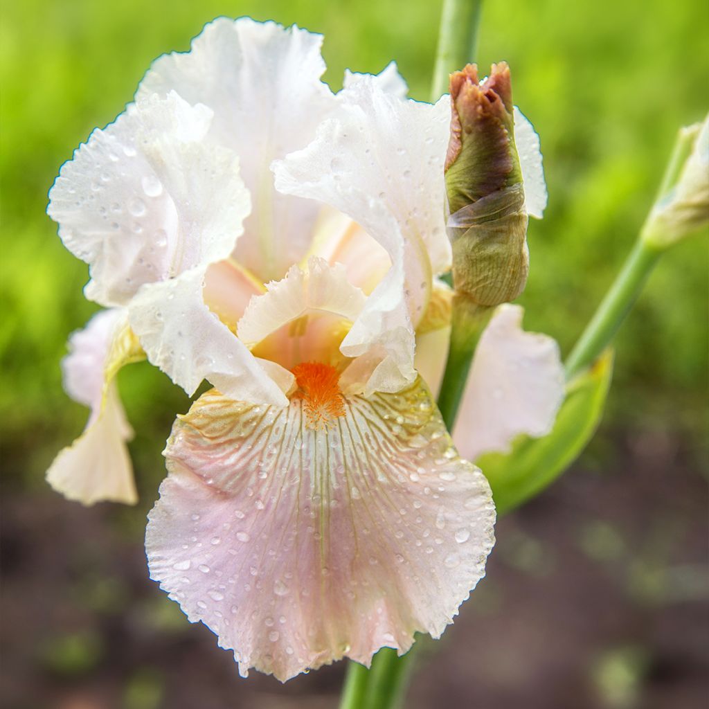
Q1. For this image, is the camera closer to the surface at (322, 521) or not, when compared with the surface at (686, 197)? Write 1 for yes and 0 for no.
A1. 1

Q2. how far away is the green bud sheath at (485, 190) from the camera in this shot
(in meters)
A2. About 0.233 m.

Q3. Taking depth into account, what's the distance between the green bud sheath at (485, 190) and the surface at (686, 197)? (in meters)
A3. About 0.080 m.

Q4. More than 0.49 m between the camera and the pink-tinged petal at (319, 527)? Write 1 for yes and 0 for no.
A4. 0

